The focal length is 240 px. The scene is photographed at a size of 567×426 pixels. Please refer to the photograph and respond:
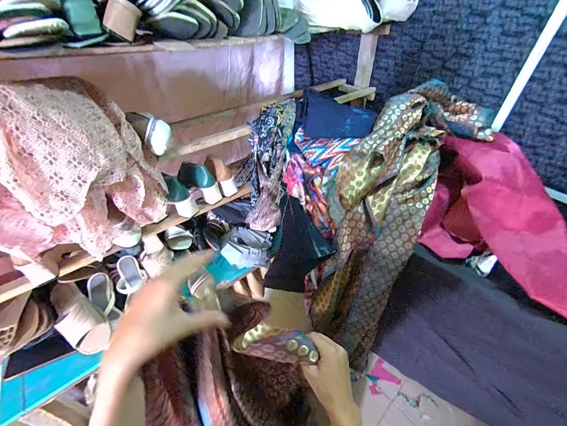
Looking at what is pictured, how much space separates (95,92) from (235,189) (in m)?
0.43

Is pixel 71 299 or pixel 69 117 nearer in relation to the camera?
pixel 69 117

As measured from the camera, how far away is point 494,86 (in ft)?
2.72

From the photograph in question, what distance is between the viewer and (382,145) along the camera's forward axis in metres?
0.62

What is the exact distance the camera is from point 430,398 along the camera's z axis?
1.07 metres

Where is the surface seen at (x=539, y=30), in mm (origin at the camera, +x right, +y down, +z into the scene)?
(746, -528, 708)

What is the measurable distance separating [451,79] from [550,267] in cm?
69.5

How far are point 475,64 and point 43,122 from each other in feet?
3.88

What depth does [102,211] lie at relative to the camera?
0.51 m

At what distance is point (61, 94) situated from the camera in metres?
0.47

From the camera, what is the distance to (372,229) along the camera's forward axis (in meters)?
0.64

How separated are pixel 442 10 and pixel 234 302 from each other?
113.0 cm

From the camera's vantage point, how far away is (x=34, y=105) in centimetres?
41.1

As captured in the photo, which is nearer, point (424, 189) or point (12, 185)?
point (12, 185)

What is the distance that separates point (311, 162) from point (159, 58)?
69.9cm

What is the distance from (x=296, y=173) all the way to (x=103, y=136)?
0.45 metres

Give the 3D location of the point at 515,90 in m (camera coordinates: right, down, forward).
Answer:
(0.767, -0.404, 0.804)

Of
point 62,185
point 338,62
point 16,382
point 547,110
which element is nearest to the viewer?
point 62,185

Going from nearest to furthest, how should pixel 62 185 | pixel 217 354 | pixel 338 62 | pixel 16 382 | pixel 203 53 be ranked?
pixel 217 354
pixel 62 185
pixel 16 382
pixel 203 53
pixel 338 62

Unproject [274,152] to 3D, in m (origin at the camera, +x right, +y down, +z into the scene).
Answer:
(-0.027, -0.178, 0.714)

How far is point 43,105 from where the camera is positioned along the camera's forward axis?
1.386ft

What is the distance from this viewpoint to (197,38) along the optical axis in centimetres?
54.8
